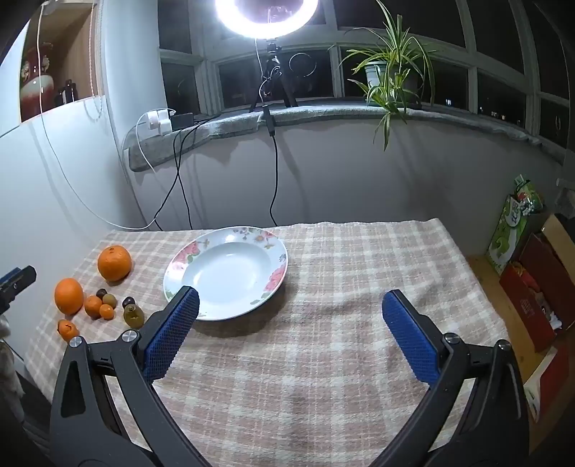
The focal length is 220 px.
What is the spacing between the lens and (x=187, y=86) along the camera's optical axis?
0.935 meters

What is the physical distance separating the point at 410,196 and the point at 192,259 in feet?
1.688

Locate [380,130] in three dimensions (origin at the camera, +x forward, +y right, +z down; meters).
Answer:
(0.428, 0.201, -0.212)

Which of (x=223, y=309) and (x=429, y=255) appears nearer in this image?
(x=223, y=309)

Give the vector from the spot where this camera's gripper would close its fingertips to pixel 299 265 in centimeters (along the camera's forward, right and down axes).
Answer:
(19.2, 1.5, 2.0)

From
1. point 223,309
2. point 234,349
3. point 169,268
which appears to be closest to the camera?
point 234,349

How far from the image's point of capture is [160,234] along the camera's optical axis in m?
0.435

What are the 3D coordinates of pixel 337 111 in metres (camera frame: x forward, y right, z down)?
(0.416, 0.101, -0.243)

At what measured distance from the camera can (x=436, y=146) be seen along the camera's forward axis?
0.420 meters

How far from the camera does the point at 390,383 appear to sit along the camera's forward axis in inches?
6.12

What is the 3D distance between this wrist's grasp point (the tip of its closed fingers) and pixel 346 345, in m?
0.130

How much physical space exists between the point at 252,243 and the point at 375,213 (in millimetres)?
352

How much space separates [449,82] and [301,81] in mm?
912

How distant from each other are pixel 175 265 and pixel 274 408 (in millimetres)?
243

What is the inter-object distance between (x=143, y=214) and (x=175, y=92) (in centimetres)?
67.7

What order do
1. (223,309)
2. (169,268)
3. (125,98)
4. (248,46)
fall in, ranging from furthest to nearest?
1. (248,46)
2. (125,98)
3. (169,268)
4. (223,309)

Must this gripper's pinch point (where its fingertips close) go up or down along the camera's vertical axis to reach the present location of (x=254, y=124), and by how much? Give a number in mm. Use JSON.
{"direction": "up", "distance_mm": 262}

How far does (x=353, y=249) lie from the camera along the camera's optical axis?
1.102 feet

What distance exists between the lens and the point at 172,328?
76mm

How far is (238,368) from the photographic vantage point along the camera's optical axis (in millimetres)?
192

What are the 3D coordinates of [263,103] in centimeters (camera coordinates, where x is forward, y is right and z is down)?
(43.4, -5.6, -27.1)

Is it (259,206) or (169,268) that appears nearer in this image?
(169,268)

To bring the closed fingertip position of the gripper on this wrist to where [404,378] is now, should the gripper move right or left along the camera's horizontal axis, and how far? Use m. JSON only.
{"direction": "right", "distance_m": 0.110}

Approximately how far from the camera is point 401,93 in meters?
0.291

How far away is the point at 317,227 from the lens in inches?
15.55

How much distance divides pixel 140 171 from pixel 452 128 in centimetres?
85.2

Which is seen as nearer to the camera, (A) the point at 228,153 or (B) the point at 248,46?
(A) the point at 228,153
